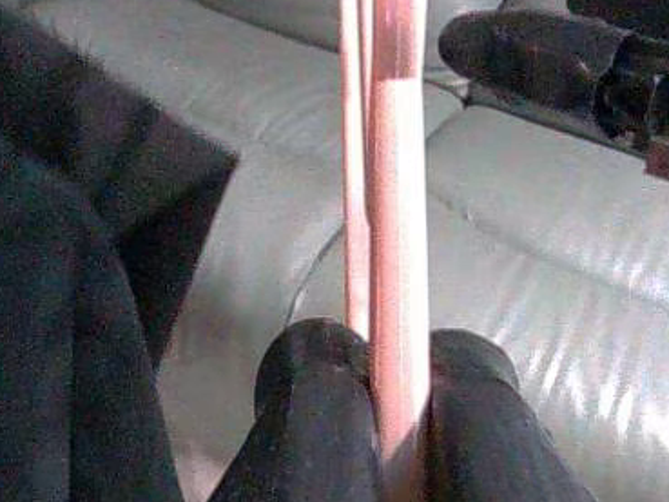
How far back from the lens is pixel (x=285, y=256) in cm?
Approx. 64.6 centimetres
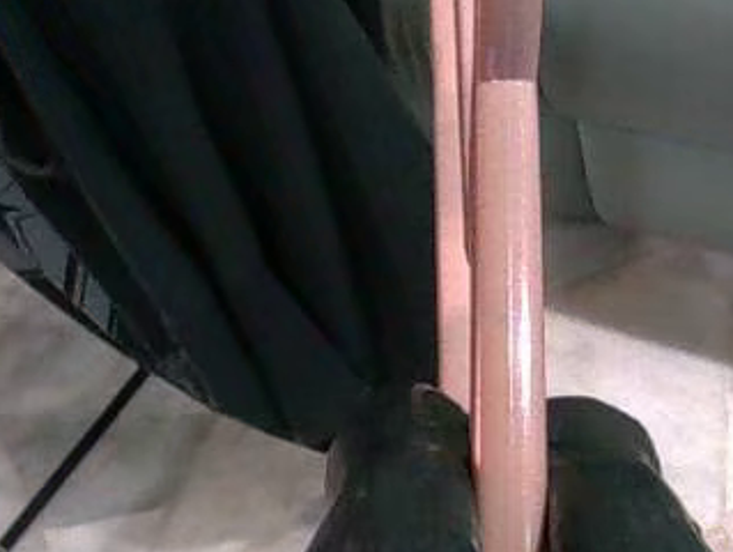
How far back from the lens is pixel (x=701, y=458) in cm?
Approx. 88.0 centimetres
